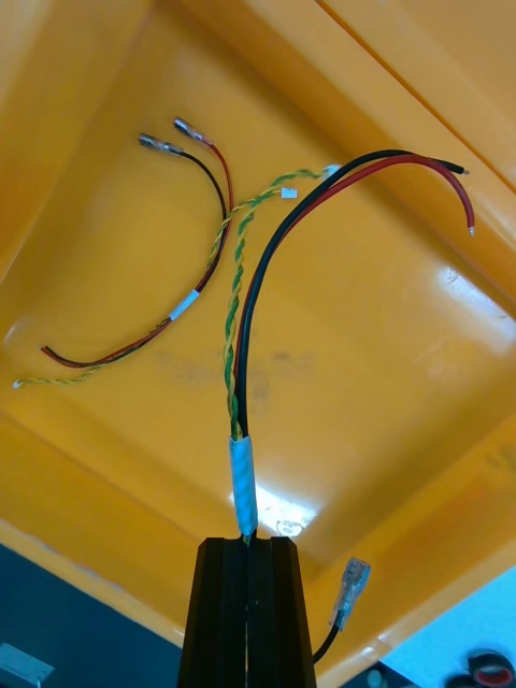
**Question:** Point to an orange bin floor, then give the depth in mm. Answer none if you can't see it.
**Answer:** <376, 354>, 256 millimetres

